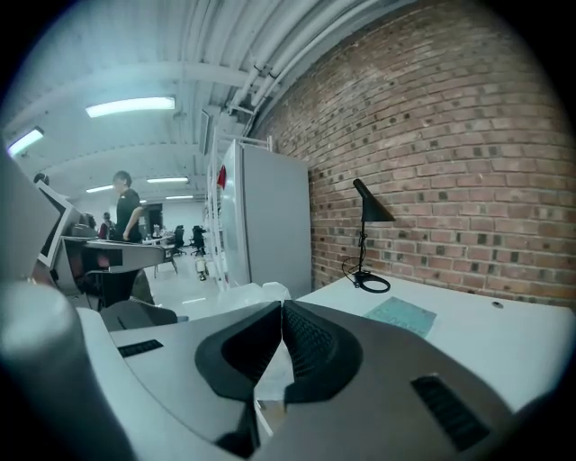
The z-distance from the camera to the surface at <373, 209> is 49.1cm.
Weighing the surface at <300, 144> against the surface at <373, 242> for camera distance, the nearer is the surface at <373, 242>.
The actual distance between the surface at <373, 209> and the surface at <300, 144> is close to 91.3cm.
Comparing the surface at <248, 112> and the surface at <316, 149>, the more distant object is the surface at <248, 112>.
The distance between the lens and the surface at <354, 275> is 65.5cm.
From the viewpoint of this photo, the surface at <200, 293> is 189.5cm away.
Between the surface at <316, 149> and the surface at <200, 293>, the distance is 249.2cm.
